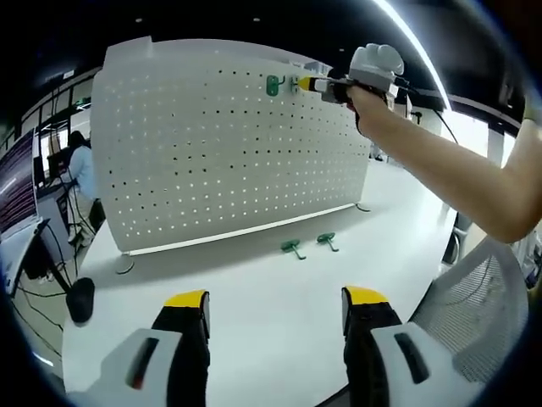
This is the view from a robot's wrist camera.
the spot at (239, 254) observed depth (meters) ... 0.333
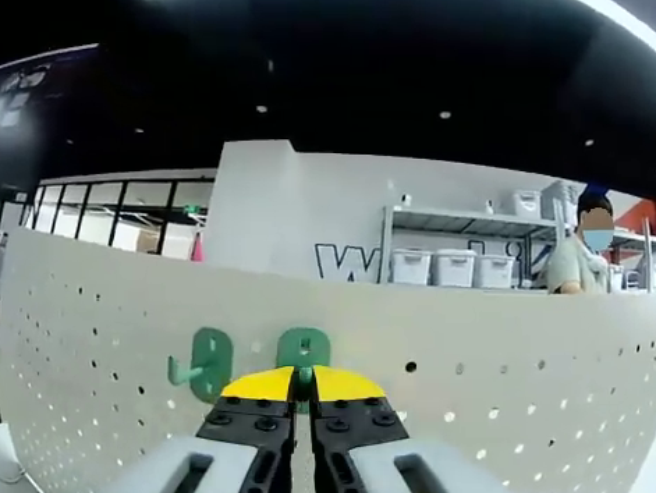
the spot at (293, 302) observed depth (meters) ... 0.142
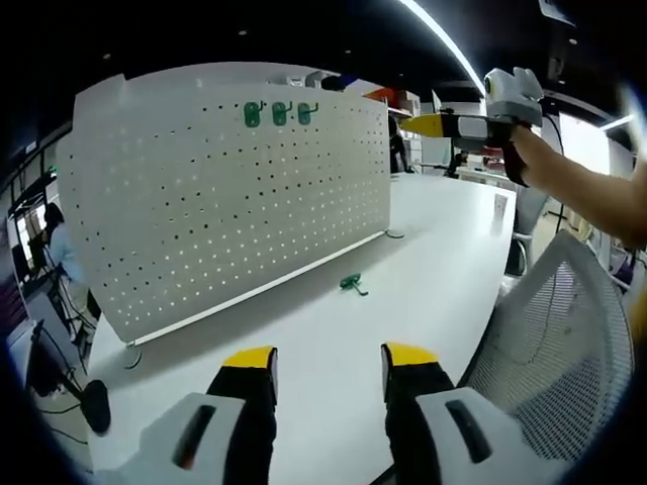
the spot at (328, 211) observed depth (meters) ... 0.446
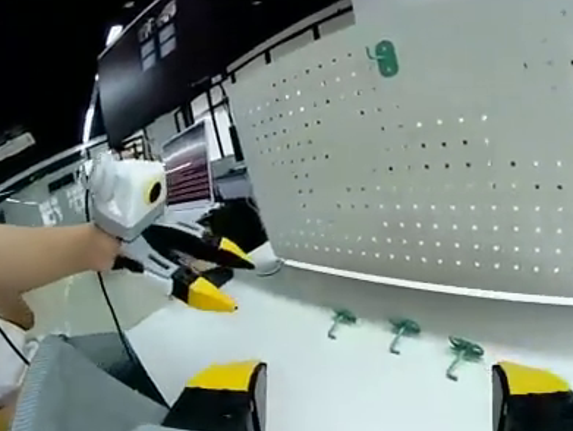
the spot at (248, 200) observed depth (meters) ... 2.770
